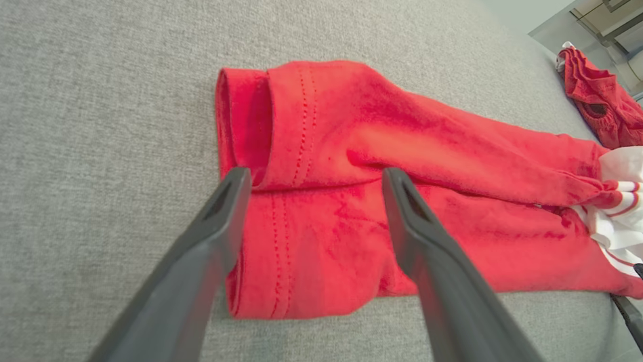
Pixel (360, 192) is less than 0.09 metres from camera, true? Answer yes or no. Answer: No
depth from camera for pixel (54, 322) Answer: About 0.096 metres
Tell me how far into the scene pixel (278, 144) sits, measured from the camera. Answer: About 0.114 metres
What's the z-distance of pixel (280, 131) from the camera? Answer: About 0.114 metres
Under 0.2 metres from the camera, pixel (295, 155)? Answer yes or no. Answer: Yes
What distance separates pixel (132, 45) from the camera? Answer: About 0.125 metres
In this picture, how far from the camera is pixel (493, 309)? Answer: About 0.065 metres
